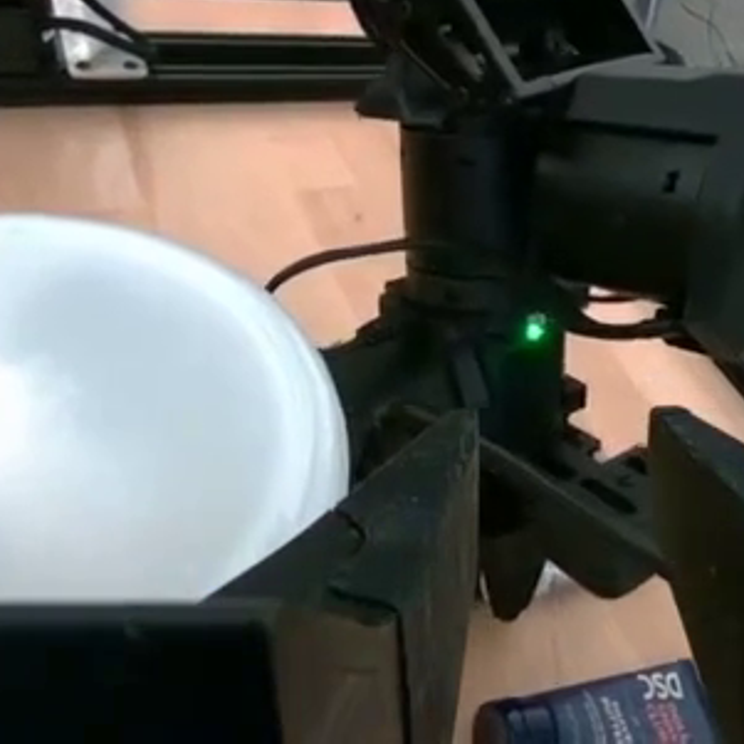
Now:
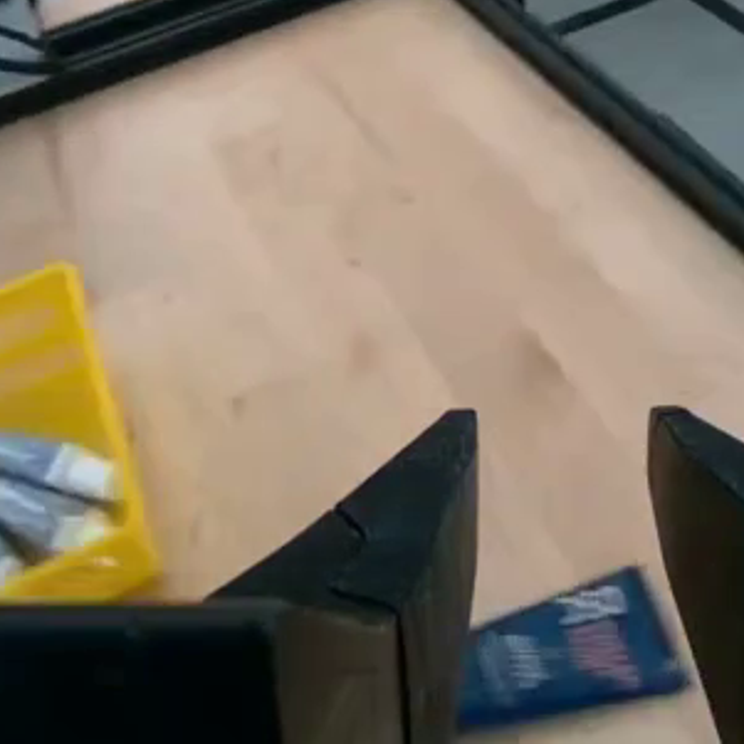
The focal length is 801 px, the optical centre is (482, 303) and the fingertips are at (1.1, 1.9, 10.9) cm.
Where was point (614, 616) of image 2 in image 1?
[675, 699]
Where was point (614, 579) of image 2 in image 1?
[671, 667]
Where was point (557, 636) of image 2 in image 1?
[638, 708]
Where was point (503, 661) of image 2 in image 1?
[602, 720]
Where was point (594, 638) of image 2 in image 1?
[663, 715]
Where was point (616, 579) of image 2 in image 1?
[673, 667]
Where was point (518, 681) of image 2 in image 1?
[615, 738]
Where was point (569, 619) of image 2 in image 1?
[646, 696]
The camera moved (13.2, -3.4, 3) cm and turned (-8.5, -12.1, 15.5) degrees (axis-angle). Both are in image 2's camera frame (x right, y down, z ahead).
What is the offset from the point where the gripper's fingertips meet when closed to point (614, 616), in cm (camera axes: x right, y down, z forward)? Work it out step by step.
Match in image 1: (675, 699)
Lens distortion: small
Corrected for the turn = (675, 699) rotated by (8.5, 12.1, -15.5) degrees = (937, 499)
Shift in x = 937 - 614 = 323 px
Pixels from centre = 937 - 482 = 455 px
Depth = (focal length · move right - pixels from centre · move ahead) / shift = (801 · 13.2 - 455 · 3) / 323 = (10573.2 - 1365) / 323 = 9208.2 / 323 = 28.5 cm
Right of the camera = (x - centre x) · depth / focal length = (614 - 482) · 28.5 / 801 = 4.7 cm
Down from the camera = (y - centre y) · depth / focal length = (616 - 303) · 28.5 / 801 = 11.1 cm
From the fingertips = (right, down, depth) - fingertips = (4.7, 11.1, 28.5) - (1.1, 1.9, 10.9) = (3.6, 9.2, 17.6) cm
Between the fingers? no
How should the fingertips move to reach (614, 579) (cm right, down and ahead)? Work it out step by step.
Match in image 1: (671, 667)
Lens distortion: small
Corrected for the turn = (671, 667) rotated by (8.5, 12.1, -15.5) degrees = (926, 470)
Shift in x = 926 - 614 = 312 px
Pixels from centre = 926 - 482 = 444 px
Depth = (focal length · move right - pixels from centre · move ahead) / shift = (801 · 13.2 - 444 · 3) / 312 = (10573.2 - 1332) / 312 = 9241.2 / 312 = 29.6 cm
Right of the camera = (x - centre x) · depth / focal length = (614 - 482) · 29.6 / 801 = 4.9 cm
Down from the camera = (y - centre y) · depth / focal length = (579 - 303) · 29.6 / 801 = 10.2 cm
From the fingertips = (right, down, depth) - fingertips = (4.9, 10.2, 29.6) - (1.1, 1.9, 10.9) = (3.8, 8.3, 18.7) cm
Between the fingers? no
